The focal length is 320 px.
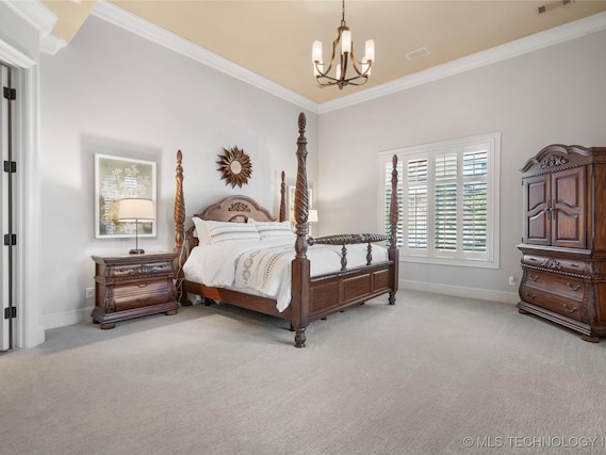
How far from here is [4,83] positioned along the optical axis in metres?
2.94

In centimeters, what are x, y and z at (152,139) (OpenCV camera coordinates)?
(-195, -115, 433)

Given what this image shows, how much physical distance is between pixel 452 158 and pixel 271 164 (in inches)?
120

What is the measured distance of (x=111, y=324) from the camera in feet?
11.4

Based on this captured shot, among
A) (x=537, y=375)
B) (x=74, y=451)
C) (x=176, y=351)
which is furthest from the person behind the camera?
(x=176, y=351)

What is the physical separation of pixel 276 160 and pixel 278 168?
158 mm

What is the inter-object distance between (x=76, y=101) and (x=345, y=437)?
4.19m

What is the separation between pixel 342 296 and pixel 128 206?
2.57 metres

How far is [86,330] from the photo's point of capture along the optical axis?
134 inches

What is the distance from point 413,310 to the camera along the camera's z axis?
4103 millimetres

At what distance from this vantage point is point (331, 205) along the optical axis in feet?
21.6

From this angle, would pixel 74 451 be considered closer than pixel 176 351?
Yes

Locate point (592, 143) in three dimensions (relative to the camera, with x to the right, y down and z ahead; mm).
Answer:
(3500, -1016, 3768)

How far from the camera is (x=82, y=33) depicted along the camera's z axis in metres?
3.74

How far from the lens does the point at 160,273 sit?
12.7 feet

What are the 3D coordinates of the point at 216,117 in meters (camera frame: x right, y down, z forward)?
(-1.31, -1.68, 5.05)

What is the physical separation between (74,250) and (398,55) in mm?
4895

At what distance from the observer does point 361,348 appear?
287 cm

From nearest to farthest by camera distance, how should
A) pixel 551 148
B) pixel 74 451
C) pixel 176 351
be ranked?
pixel 74 451 → pixel 176 351 → pixel 551 148

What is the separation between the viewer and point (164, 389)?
7.24 feet

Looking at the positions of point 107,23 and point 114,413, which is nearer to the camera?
point 114,413

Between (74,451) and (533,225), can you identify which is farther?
(533,225)

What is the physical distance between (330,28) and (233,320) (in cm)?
376
